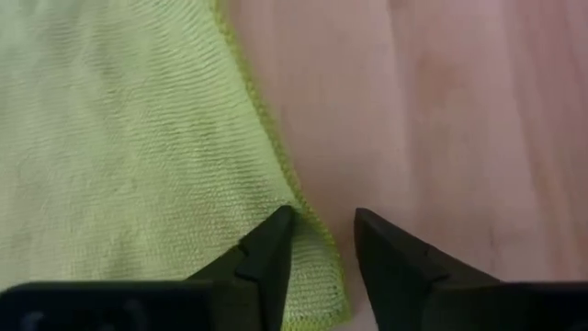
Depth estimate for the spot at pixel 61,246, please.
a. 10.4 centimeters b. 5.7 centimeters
a
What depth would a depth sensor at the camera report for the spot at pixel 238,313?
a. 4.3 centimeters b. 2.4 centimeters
a
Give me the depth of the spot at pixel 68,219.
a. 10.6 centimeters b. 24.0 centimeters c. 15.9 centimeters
a
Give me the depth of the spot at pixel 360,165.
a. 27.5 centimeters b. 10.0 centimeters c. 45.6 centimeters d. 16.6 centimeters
b
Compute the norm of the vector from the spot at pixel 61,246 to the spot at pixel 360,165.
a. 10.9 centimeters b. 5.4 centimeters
a
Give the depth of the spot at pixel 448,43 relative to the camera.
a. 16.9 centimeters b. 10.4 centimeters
b
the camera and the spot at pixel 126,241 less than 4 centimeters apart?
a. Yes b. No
b
